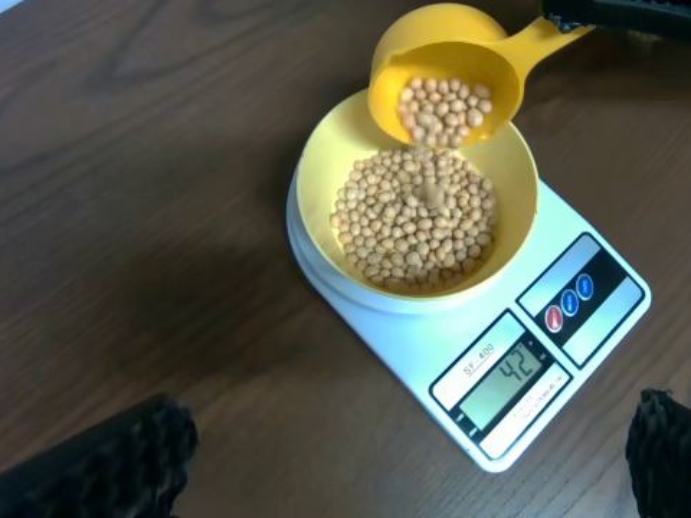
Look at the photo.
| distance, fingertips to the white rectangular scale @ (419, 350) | 17.3 cm |
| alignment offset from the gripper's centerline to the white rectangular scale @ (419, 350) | Right: 0.2 cm, then down: 9.1 cm |
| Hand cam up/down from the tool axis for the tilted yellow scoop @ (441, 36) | Up |
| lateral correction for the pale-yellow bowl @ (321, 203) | Left |
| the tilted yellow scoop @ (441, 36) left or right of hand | Right |
